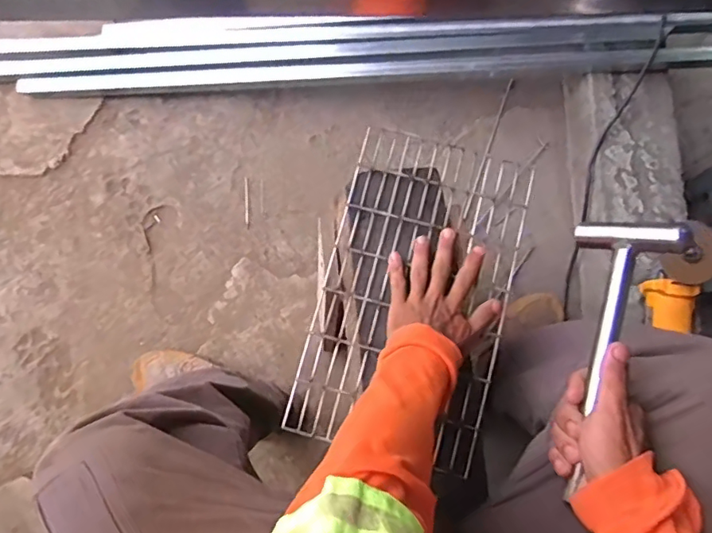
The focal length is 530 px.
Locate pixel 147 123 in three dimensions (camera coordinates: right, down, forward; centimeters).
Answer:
(-39.9, -27.3, 101.9)

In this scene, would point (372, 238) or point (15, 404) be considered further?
point (15, 404)

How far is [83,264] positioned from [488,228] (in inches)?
28.51

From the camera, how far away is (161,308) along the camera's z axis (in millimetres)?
925

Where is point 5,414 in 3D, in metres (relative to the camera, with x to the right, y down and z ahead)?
(-0.595, 0.252, 0.883)

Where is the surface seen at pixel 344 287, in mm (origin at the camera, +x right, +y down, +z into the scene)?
(-13, 27, 632)

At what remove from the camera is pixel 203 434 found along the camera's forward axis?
1.612ft

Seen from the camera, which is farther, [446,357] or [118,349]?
[118,349]

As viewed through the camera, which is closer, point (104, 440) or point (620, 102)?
point (104, 440)

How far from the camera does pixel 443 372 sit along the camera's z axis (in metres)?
0.500

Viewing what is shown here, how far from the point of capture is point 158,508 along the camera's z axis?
0.392m

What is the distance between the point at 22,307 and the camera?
3.047ft

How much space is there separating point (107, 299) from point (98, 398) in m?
0.174

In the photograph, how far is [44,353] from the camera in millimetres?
907

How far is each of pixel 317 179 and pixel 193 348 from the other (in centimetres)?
38.2

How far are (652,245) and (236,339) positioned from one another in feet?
2.182

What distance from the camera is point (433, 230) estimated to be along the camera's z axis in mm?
642

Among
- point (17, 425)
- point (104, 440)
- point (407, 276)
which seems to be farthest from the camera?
point (17, 425)

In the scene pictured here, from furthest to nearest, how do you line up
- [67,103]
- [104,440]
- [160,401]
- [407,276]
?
[67,103] > [407,276] > [160,401] > [104,440]

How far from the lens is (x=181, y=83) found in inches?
40.64

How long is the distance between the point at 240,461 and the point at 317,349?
0.524ft

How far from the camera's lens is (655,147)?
2.968 ft

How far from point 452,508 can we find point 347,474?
1.009ft
